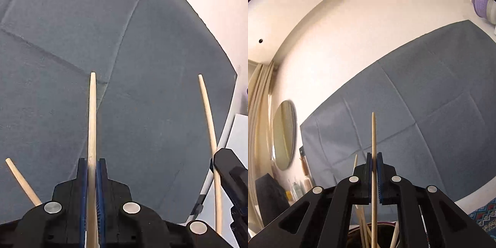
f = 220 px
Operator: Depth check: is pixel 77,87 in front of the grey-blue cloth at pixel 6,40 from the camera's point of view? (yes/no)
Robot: No.
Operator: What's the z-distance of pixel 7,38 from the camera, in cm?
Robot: It's roughly 24.8 cm from the lens.
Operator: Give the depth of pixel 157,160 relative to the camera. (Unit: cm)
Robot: About 53.3 cm.
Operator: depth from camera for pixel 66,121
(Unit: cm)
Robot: Depth: 34.1 cm.
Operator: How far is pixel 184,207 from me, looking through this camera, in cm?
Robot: About 73.1 cm from the camera.
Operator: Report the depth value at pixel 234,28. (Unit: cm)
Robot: The depth is 71.8 cm.
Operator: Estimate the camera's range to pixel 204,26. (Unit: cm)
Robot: Around 56.3 cm.
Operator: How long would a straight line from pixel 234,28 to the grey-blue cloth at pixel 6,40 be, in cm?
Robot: Best guess: 80.6 cm.
